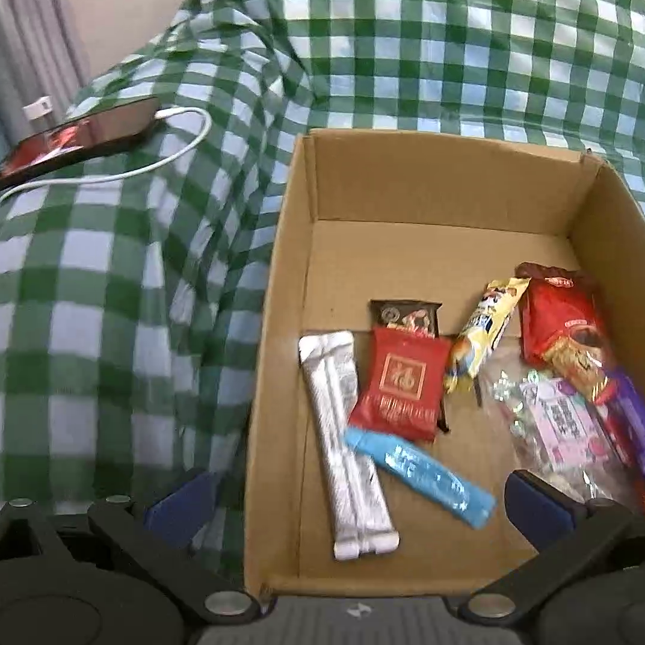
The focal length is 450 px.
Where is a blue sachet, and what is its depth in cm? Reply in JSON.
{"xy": [420, 480], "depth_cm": 28.2}
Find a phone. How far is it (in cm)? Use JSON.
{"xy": [74, 143], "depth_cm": 27.5}
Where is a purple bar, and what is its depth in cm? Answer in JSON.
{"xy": [636, 429], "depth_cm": 27.4}
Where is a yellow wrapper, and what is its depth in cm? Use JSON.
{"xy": [480, 339], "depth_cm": 32.3}
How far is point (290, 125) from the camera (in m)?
0.527
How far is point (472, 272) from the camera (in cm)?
39.1
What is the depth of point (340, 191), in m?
0.390
